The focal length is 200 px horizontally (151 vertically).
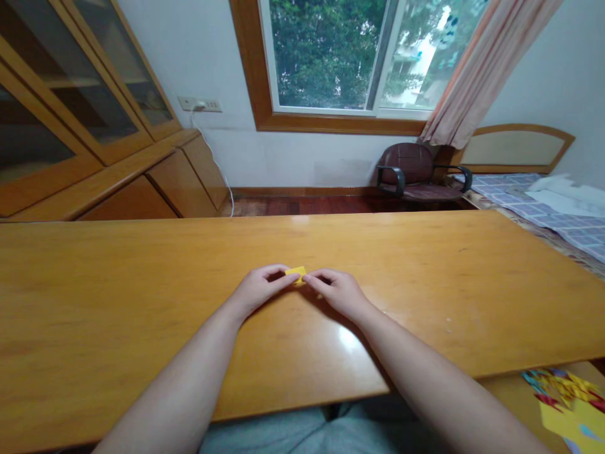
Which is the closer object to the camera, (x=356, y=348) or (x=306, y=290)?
(x=356, y=348)

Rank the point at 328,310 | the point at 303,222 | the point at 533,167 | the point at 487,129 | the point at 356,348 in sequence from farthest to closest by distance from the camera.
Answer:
the point at 533,167
the point at 487,129
the point at 303,222
the point at 328,310
the point at 356,348

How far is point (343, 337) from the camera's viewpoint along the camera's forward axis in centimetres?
31.7

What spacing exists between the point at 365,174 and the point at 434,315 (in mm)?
1759

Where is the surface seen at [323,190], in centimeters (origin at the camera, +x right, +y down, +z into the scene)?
(21.5, -47.9, 192.3)

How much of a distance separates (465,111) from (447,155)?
0.405 m

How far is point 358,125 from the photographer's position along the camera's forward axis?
4.708ft

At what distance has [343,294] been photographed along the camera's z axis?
0.315m

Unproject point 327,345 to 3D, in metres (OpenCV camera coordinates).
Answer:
(0.042, 0.251, 0.313)

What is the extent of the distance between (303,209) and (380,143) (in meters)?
0.968

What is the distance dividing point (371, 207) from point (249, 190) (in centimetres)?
114.8

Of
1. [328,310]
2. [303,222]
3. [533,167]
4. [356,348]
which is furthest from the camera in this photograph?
[533,167]

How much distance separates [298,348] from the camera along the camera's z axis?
31.5cm

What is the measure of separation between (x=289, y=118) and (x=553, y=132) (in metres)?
1.981

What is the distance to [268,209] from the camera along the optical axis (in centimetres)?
183.2

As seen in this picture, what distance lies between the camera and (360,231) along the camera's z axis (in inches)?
21.20

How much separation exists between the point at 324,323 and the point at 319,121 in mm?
1633

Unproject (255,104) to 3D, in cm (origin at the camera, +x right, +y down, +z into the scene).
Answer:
(-30.0, -107.2, 133.6)

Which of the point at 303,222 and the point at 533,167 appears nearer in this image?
the point at 303,222

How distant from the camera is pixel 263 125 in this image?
1.442 m

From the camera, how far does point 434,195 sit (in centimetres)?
122.3

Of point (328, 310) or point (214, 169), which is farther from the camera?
point (214, 169)

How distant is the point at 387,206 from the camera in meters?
1.826
